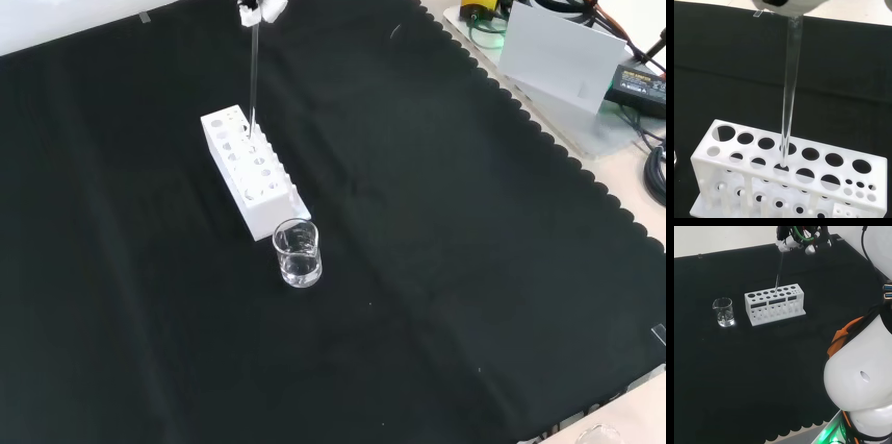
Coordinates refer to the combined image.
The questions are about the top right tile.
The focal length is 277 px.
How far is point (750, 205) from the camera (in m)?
0.37
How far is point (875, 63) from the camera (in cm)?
63.9
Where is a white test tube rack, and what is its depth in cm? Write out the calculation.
Position in the image: (796, 182)
Edges: (693, 168), (887, 168)
Span in pixels = 887 - 693 = 194 px
Physical span ≈ 23.5 cm
Distance from the camera = focal length * physical span / span in pixels = 277 * 23.5 / 194 = 33.6 cm
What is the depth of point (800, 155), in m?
0.34
